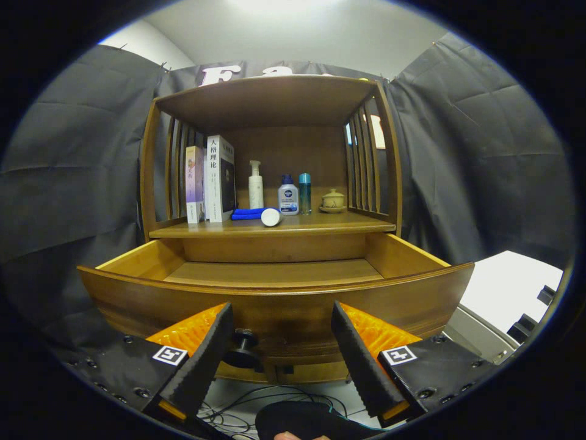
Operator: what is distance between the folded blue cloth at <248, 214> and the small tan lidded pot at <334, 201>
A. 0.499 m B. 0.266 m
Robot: B.
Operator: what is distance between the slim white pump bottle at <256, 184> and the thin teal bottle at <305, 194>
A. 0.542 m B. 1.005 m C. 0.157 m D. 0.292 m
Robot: C.
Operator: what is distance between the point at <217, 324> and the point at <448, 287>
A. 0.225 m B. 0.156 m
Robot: A.
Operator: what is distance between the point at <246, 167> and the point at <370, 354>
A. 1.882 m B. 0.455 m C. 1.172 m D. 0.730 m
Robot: D.
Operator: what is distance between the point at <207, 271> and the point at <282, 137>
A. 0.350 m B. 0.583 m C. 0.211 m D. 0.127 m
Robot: B.
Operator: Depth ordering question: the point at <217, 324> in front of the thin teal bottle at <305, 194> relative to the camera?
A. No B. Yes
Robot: B.
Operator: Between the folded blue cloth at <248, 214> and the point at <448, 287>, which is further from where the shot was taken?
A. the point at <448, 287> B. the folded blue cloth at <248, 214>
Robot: B.
